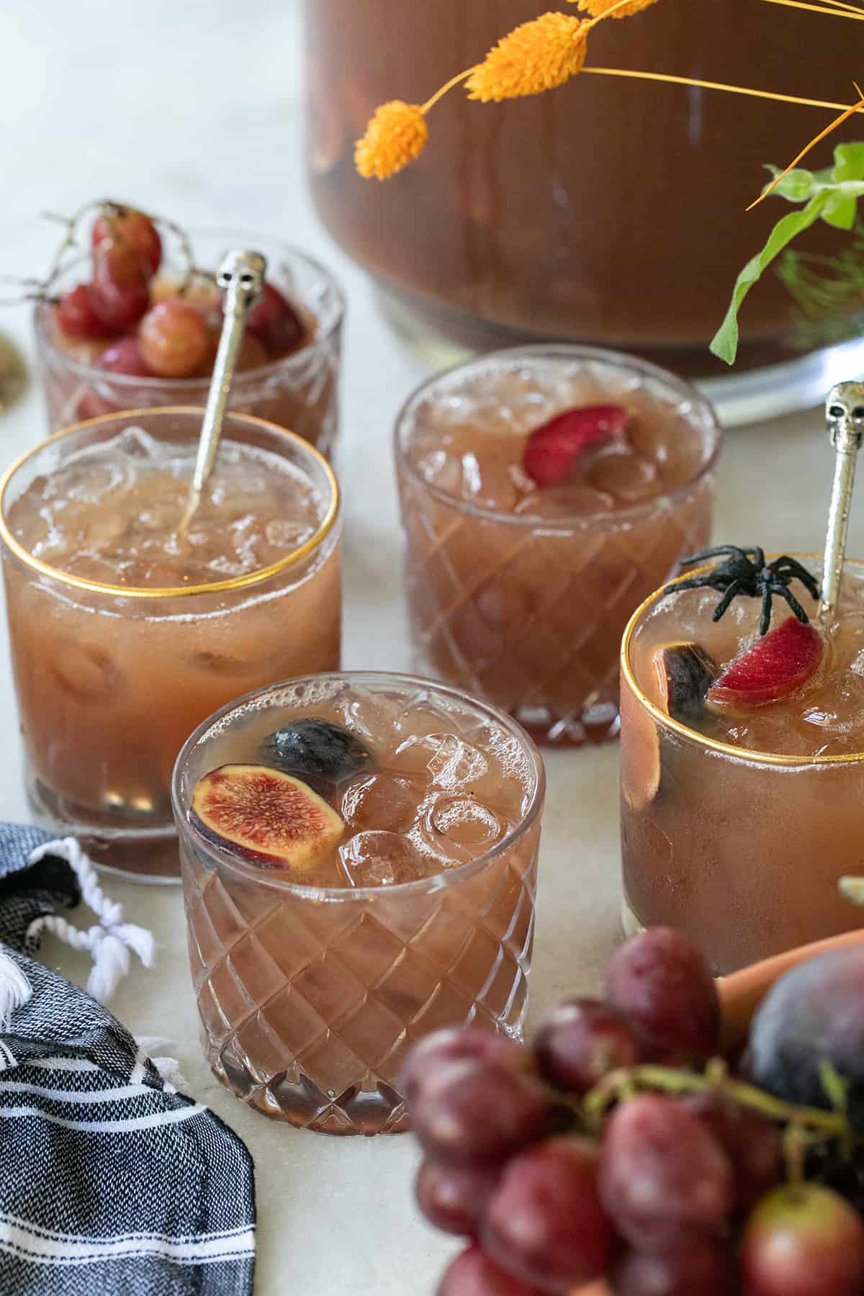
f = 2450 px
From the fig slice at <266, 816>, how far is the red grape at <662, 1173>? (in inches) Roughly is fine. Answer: 7
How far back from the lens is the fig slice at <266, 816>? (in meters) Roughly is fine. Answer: 0.56
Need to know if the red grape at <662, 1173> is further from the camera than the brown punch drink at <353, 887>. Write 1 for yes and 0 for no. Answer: 0
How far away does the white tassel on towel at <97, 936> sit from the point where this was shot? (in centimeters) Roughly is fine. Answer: 62
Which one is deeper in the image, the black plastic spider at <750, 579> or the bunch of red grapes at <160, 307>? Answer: bunch of red grapes
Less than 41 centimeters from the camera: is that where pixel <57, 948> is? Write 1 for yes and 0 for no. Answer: 0
